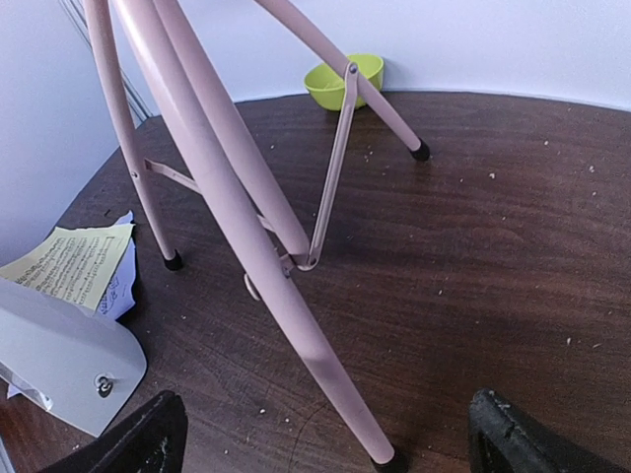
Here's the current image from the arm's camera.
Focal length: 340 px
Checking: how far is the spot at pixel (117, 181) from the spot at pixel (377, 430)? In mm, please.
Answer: 617 millimetres
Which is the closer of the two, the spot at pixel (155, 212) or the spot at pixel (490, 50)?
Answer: the spot at pixel (155, 212)
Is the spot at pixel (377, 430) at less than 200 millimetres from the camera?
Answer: yes
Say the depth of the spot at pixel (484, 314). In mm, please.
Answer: 219 millimetres
